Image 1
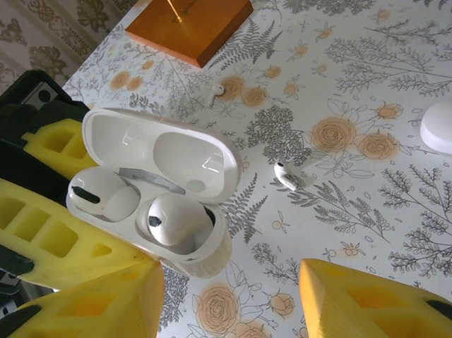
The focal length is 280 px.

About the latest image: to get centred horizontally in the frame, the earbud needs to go right.
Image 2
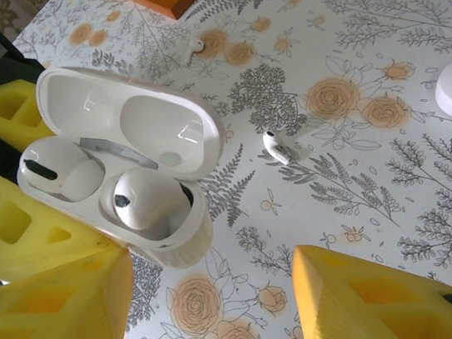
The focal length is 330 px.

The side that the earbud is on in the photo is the left.
